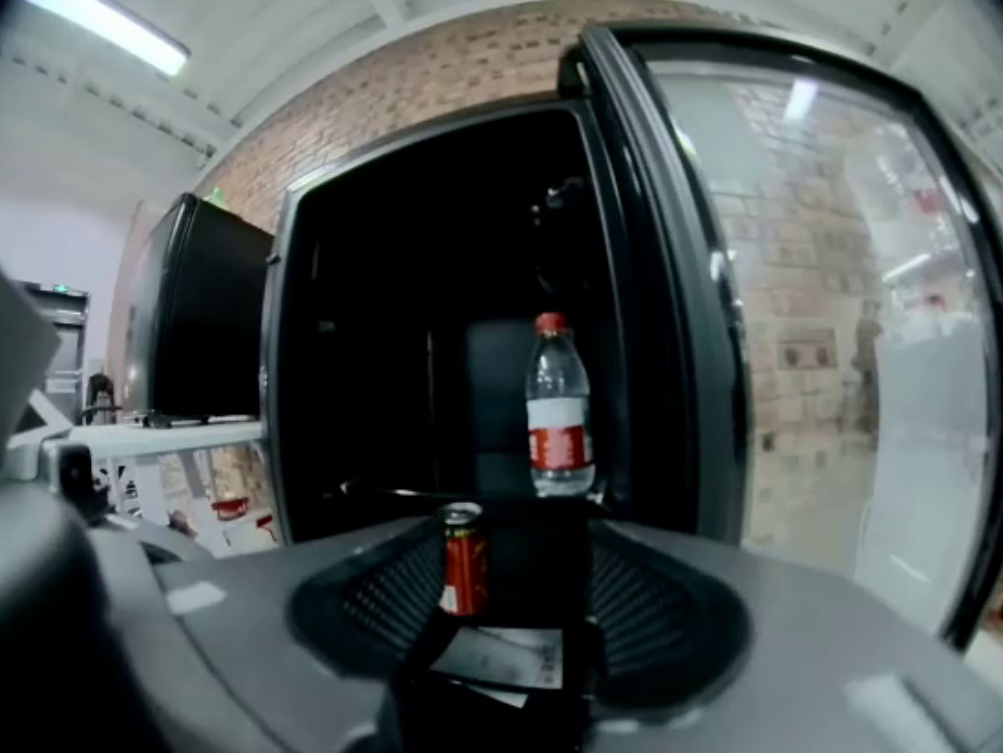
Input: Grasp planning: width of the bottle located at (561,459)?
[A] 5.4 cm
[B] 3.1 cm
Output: [A] 5.4 cm
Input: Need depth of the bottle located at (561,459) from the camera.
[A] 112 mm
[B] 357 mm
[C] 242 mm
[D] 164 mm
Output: [C] 242 mm
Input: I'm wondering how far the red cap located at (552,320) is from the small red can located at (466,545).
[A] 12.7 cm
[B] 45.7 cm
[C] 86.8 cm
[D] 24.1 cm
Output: [D] 24.1 cm
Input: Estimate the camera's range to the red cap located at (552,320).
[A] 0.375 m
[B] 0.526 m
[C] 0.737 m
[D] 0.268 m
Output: [D] 0.268 m
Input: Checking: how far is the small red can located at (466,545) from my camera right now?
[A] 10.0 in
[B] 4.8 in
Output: [A] 10.0 in
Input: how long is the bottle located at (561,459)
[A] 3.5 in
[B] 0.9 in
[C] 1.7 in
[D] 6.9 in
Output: [D] 6.9 in
